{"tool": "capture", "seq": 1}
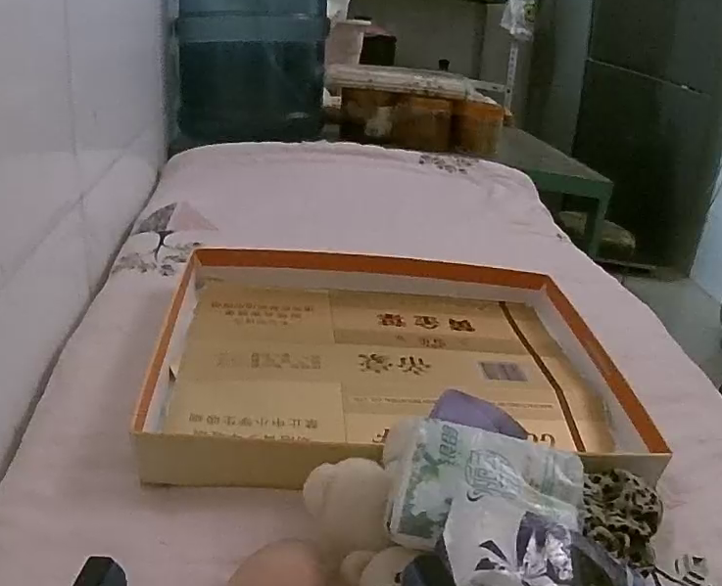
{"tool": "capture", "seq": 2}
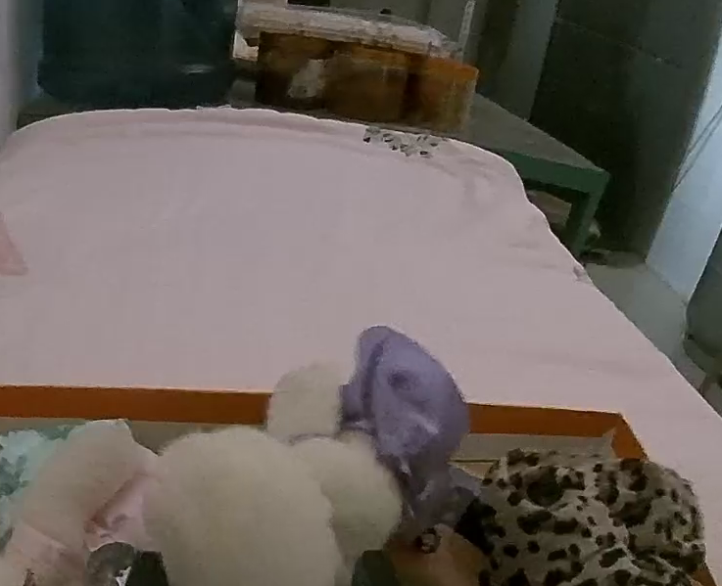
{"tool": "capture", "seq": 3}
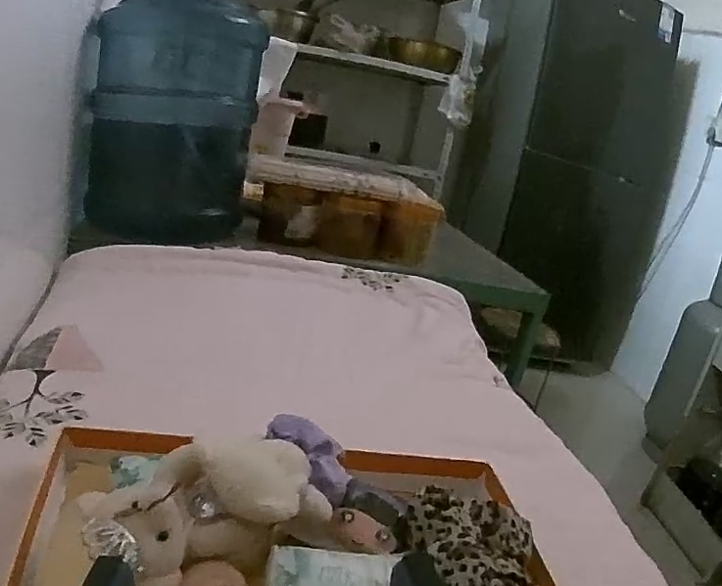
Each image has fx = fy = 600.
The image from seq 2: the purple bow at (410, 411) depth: 0.14 m.
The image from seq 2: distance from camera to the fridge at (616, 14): 1.63 m.
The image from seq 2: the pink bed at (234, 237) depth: 0.40 m.
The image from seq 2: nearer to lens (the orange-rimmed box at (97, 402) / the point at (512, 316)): The orange-rimmed box at (97, 402).
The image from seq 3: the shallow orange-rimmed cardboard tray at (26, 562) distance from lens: 0.24 m.
